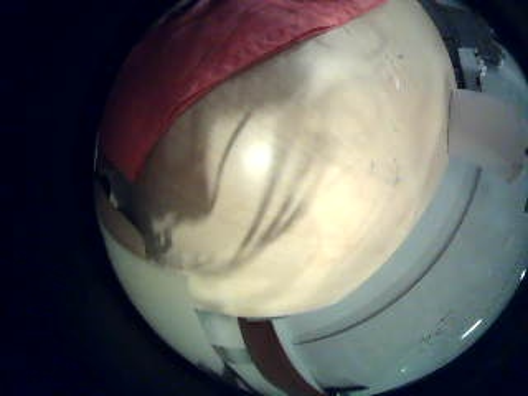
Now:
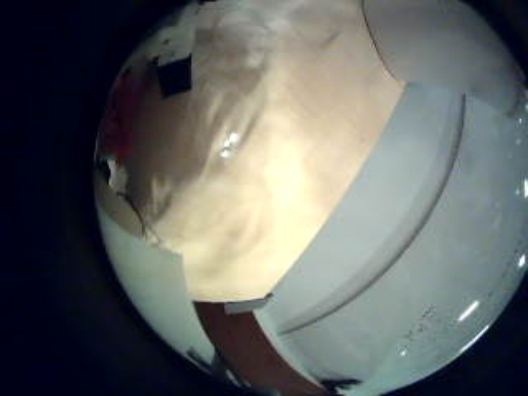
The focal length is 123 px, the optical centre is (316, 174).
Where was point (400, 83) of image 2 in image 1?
[449, 154]
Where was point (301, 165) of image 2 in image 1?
[414, 212]
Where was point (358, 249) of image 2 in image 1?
[394, 266]
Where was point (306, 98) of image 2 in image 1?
[426, 184]
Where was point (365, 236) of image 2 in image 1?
[401, 255]
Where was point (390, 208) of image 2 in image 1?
[423, 232]
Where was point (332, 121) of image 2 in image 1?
[427, 190]
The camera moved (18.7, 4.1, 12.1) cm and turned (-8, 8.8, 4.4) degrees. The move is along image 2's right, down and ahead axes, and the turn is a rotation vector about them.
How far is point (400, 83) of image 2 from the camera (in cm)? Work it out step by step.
Same point in image 1: (449, 154)
Lens distortion: too large to triangulate
Depth by eye ≈ 16.0 cm
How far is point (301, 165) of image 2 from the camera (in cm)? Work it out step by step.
Same point in image 1: (414, 212)
Lens distortion: too large to triangulate
Depth by eye ≈ 12.2 cm
